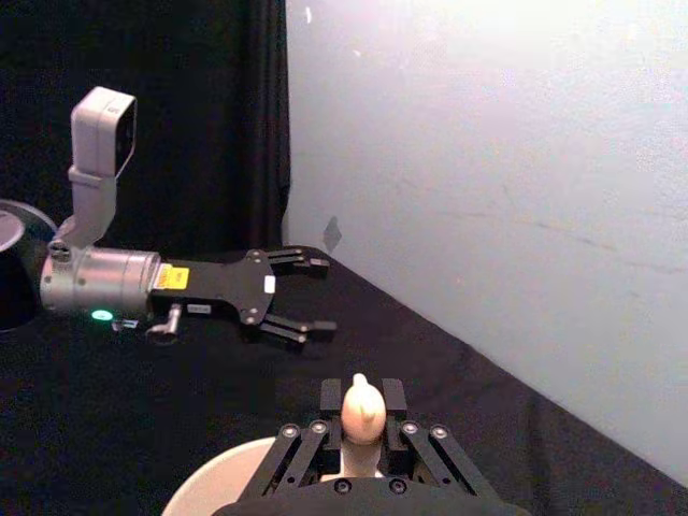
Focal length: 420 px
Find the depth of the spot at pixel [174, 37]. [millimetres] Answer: 814 millimetres
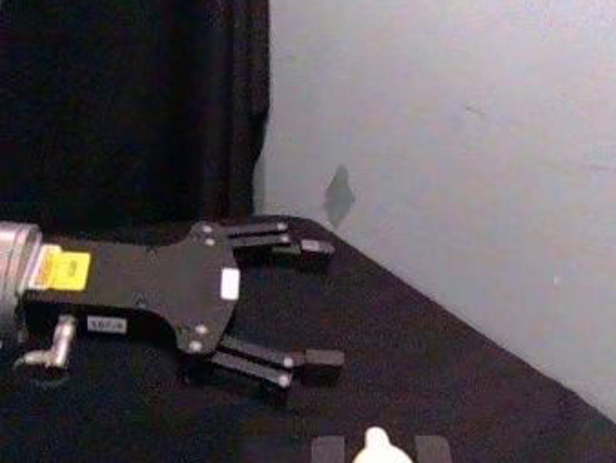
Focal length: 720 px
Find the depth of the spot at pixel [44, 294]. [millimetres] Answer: 328 millimetres
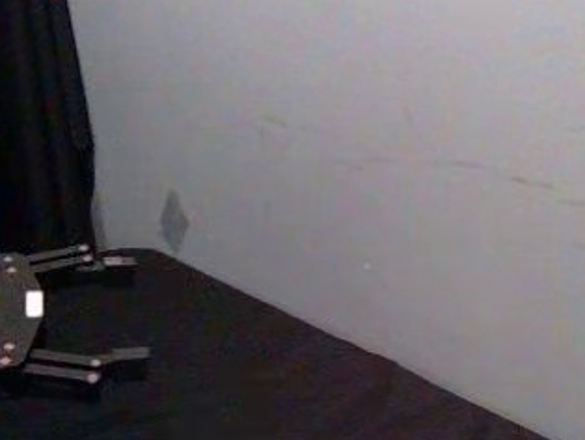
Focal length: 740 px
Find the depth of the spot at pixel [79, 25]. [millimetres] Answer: 981 millimetres
